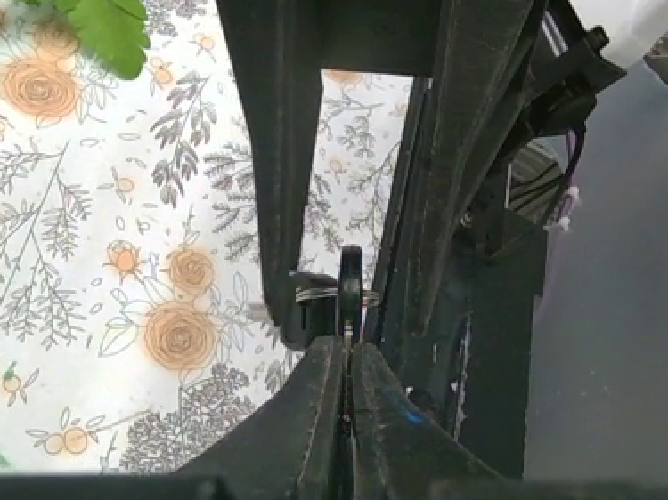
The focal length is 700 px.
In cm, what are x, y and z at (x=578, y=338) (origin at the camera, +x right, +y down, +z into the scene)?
(18.8, 6.9, 53.1)

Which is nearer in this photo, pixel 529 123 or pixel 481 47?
pixel 481 47

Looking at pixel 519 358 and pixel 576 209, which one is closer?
pixel 519 358

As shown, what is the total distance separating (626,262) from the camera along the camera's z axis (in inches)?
23.51

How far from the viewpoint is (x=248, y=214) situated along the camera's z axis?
1.467 feet

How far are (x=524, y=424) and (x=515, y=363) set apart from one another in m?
0.04

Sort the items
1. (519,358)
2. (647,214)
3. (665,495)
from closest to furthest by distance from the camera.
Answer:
(665,495)
(519,358)
(647,214)

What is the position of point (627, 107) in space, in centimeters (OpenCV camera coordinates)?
(29.9, -14.4, 70.3)

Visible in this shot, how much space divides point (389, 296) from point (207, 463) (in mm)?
389

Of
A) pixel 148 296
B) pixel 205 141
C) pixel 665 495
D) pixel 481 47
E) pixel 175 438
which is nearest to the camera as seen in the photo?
pixel 665 495

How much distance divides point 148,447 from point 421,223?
0.26 meters

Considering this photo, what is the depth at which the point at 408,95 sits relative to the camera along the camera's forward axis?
1.845 feet

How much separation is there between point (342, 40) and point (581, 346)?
1.350ft

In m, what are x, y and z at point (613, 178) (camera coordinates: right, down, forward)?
(0.259, -0.066, 0.640)

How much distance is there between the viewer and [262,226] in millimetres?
155

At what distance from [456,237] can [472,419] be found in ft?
0.44

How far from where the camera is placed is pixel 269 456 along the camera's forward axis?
85mm

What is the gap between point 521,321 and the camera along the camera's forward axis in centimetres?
50.9

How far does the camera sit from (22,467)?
33.2 cm

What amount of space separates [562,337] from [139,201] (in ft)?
1.05

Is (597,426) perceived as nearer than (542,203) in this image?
Yes

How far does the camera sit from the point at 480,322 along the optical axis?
19.33 inches

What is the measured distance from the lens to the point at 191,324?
1.307ft
